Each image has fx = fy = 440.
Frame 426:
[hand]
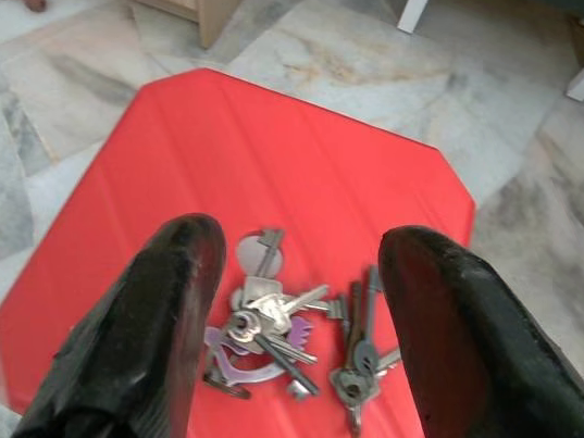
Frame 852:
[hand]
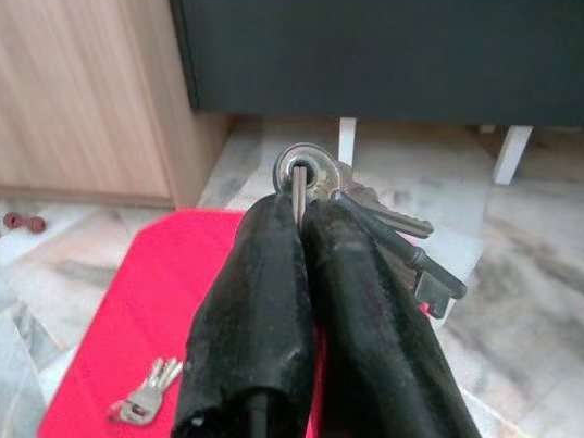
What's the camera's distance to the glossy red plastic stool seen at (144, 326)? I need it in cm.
About 32.8 cm.
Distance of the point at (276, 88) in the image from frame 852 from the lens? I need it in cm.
Estimated at 94.7 cm.
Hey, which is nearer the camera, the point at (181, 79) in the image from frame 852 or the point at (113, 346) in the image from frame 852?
The point at (113, 346) in the image from frame 852 is in front.
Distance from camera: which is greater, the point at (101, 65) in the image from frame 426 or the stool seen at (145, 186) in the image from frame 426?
The point at (101, 65) in the image from frame 426 lies farther out.
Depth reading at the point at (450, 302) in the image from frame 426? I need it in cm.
Looks like 6.9 cm.
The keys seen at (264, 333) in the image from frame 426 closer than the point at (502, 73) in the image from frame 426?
Yes.
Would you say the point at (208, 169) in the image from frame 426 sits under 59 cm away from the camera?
Yes.
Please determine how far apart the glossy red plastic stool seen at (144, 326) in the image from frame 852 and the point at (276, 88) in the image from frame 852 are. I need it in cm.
The distance is about 72.2 cm.
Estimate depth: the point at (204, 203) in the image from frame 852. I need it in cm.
I'd estimate 110.1 cm.
